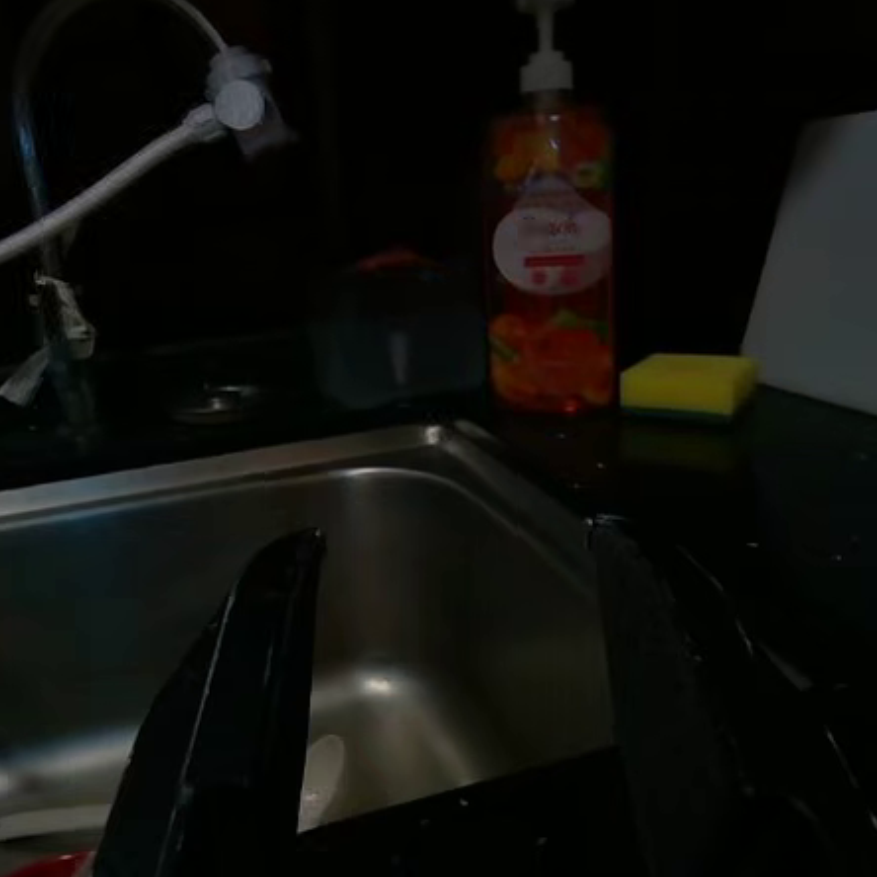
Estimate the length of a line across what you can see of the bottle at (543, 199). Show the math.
Real size ≈ 8.3 cm
Edge pixels: (489, 200), (612, 198)
Size in the image = √((612 − 489)² + (200 − 198)²) = 123 px
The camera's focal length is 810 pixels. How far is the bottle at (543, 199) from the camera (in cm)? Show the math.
Depth = focal length × real size ÷ size in the image = 810 × 8.3 ÷ 123 = 54.7 cm
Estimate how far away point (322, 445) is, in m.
0.623
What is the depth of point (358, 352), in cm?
64.4
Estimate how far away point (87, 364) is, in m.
0.609
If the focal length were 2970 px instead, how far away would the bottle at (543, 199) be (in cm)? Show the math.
Depth = focal length × real size ÷ size in the image = 2970 × 8.3 ÷ 123 = 200.4 cm
